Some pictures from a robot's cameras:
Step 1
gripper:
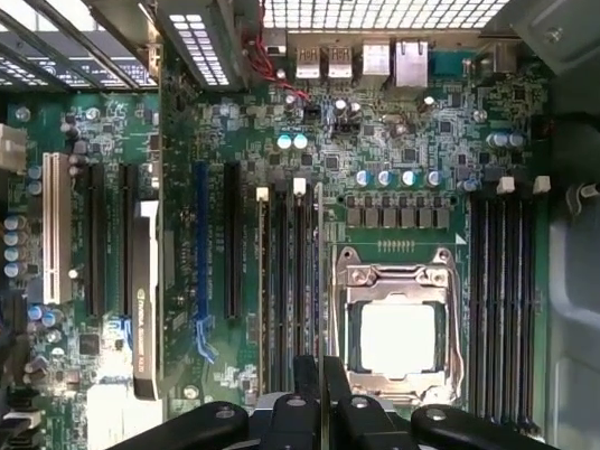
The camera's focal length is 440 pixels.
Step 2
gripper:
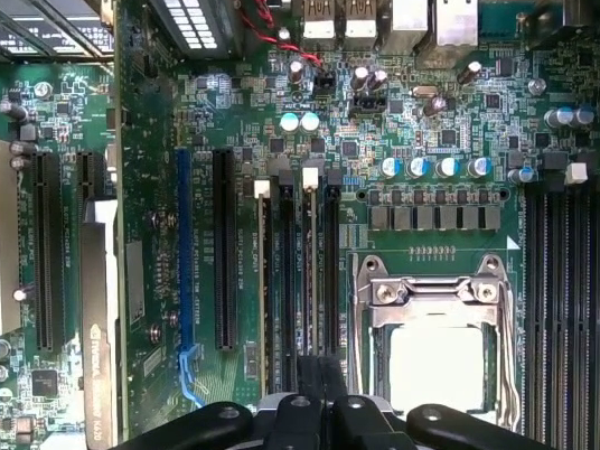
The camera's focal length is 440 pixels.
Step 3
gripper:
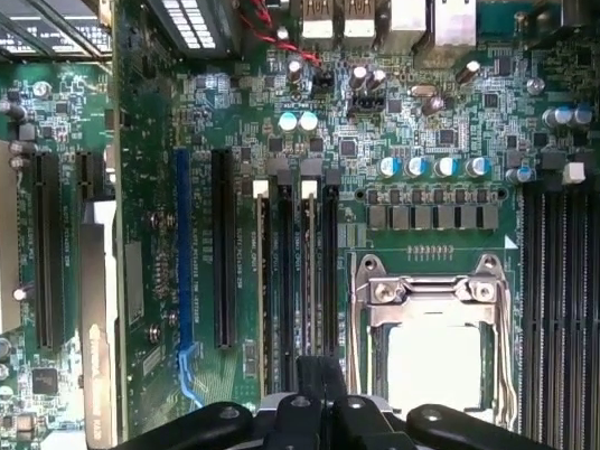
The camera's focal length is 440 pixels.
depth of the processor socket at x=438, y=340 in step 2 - 20.1 centimetres
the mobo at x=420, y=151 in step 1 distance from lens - 26.3 centimetres
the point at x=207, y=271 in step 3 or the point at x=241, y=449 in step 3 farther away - the point at x=207, y=271 in step 3
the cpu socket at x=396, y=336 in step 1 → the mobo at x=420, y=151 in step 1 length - 10.9 centimetres
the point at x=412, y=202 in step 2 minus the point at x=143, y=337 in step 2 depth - 5.8 centimetres
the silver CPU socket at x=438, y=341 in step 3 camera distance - 20.2 centimetres
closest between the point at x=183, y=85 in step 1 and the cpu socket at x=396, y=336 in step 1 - the point at x=183, y=85 in step 1
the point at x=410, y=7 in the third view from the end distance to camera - 20.2 centimetres
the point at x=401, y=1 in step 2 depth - 17.8 centimetres
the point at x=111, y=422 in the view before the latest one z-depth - 13.3 centimetres
